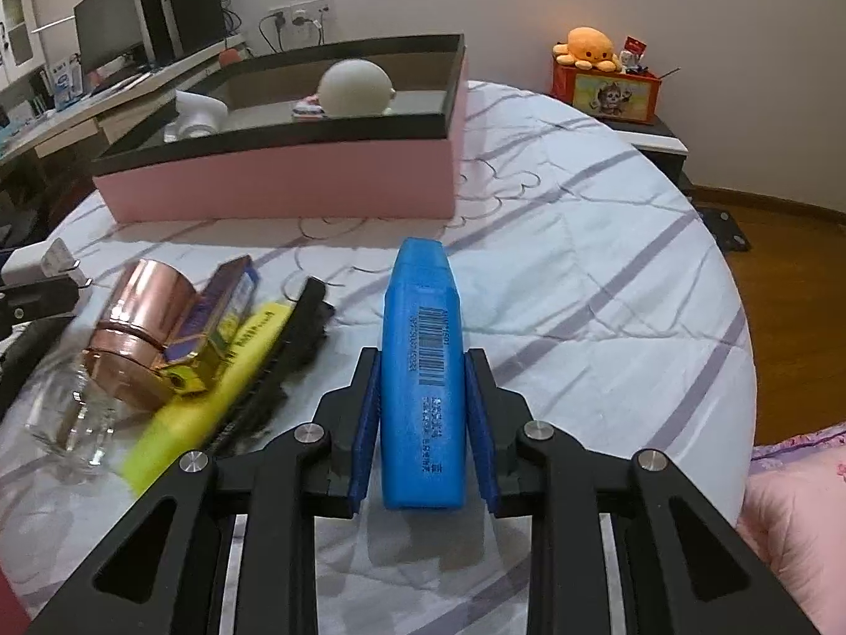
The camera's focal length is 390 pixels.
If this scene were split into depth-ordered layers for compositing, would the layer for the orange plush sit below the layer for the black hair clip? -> yes
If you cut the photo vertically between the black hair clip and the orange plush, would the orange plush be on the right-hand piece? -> yes
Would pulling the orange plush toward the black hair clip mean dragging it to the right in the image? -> no
